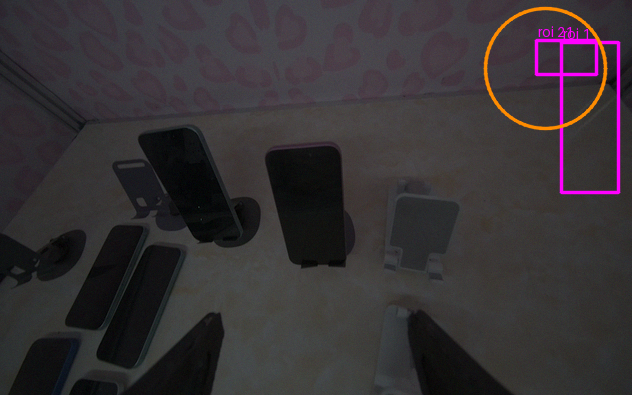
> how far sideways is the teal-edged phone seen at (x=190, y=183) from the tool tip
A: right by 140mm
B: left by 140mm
B: left by 140mm
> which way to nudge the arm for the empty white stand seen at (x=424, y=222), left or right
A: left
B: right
B: right
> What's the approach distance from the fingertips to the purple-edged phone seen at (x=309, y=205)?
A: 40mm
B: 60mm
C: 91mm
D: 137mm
D: 137mm
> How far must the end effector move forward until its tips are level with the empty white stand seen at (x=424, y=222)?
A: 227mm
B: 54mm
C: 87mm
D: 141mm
D: 141mm
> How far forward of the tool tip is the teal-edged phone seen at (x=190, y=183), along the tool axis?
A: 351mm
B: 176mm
B: 176mm
